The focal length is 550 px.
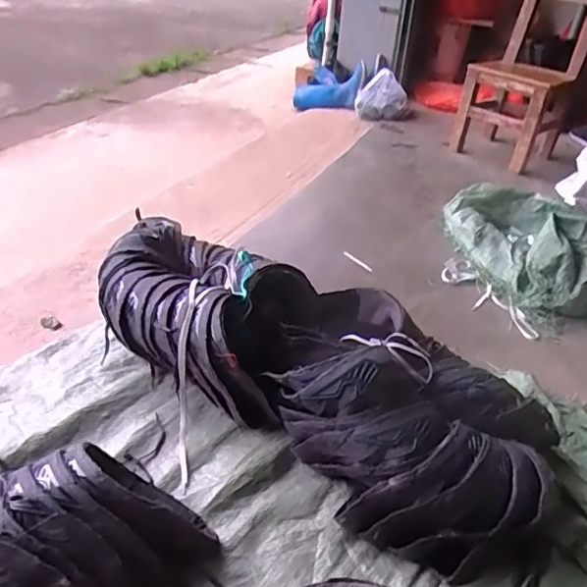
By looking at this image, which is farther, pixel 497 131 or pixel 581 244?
pixel 497 131

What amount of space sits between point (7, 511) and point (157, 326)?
13.74 inches

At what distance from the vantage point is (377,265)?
1.474 meters

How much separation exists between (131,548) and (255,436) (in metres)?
0.291

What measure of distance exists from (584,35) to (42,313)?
2082mm

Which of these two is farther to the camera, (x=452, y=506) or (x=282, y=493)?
(x=282, y=493)

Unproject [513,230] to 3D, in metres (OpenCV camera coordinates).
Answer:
(0.651, -0.187, 1.629)

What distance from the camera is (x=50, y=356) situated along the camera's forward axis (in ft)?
3.496

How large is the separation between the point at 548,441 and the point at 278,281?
53.0cm

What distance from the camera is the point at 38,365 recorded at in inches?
40.94

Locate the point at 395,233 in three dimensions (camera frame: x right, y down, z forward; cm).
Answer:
(29.7, -17.7, 161.4)

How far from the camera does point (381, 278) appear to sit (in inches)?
57.05

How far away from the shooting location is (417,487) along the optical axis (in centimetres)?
73.6

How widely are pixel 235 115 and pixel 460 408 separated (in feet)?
6.281

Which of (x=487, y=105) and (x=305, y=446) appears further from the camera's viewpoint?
(x=487, y=105)

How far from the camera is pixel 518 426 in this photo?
0.865 metres

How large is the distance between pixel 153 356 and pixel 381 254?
30.52 inches

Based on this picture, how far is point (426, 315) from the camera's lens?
1322 millimetres

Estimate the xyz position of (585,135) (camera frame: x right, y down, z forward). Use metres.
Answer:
(1.309, -0.706, 2.474)

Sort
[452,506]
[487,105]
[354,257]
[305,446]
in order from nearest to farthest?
[452,506], [305,446], [354,257], [487,105]

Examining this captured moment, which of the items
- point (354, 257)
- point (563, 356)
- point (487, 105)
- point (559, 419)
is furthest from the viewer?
point (487, 105)

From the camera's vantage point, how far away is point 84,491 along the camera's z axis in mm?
678

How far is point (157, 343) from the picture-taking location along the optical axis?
3.025 ft
